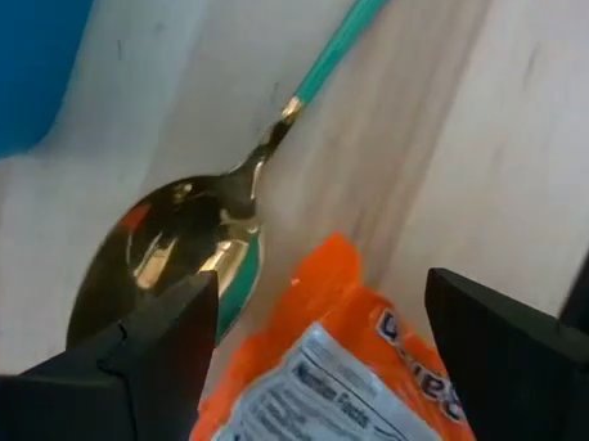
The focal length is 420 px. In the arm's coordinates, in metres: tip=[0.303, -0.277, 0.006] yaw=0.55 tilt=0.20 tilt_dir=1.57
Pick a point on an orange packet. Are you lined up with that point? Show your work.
Orange packet: pixel (328, 363)
Going straight down, the gripper lands at: (324, 286)
Offset right in the image: about -0.002 m
Offset up in the image: about -0.013 m
Image right, in the arm's axes = (cos(yaw), sin(yaw)) = (cos(0.55), sin(0.55)) = (0.853, 0.523)
Image up, in the arm's axes = (-sin(yaw), cos(yaw)) = (-0.523, 0.853)
Move = offset right * image right + offset up * image up = -0.002 * (0.853, 0.523) + (-0.013) * (-0.523, 0.853) = (0.005, -0.012) m
Target = tip + move = (0.303, -0.277) + (0.005, -0.012) = (0.308, -0.289) m
Distance to move = sqrt(0.005^2 + (-0.012)^2) = 0.013 m
Lined up (within 0.02 m)? 0.013 < 0.02, so yes
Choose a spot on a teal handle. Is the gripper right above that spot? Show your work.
Teal handle: pixel (331, 58)
Going straight down, the gripper lands at: (324, 286)
Offset right in the image: about 0.005 m
Offset up in the image: about 0.060 m
Image right, in the arm's axes = (cos(yaw), sin(yaw)) = (cos(0.55), sin(0.55)) = (0.853, 0.523)
Image up, in the arm's axes = (-sin(yaw), cos(yaw)) = (-0.523, 0.853)
Move = offset right * image right + offset up * image up = 0.005 * (0.853, 0.523) + 0.060 * (-0.523, 0.853) = (-0.027, 0.054) m
Target = tip + move = (0.303, -0.277) + (-0.027, 0.054) = (0.276, -0.223) m
Distance to move = sqrt((-0.027)^2 + 0.054^2) = 0.060 m
Lined up (within 0.02 m)? 0.060 >= 0.02, so no
